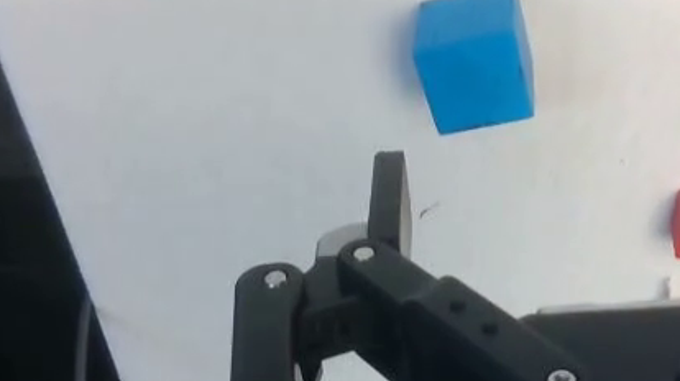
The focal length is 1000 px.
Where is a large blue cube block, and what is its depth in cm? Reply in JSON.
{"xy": [472, 53], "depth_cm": 46.3}
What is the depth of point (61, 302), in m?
1.608
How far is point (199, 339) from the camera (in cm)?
68.7
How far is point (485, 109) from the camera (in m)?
0.485
